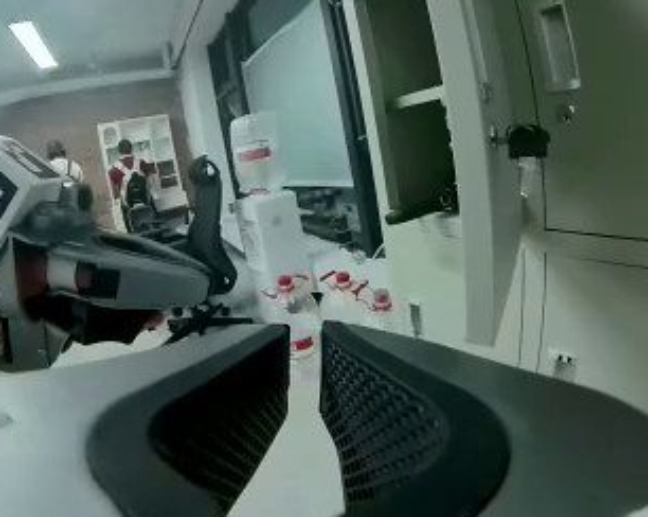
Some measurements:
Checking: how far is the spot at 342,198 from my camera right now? 6.6 feet.
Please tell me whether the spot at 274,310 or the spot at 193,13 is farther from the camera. The spot at 193,13.
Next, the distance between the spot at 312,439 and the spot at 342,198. 4.4 feet.
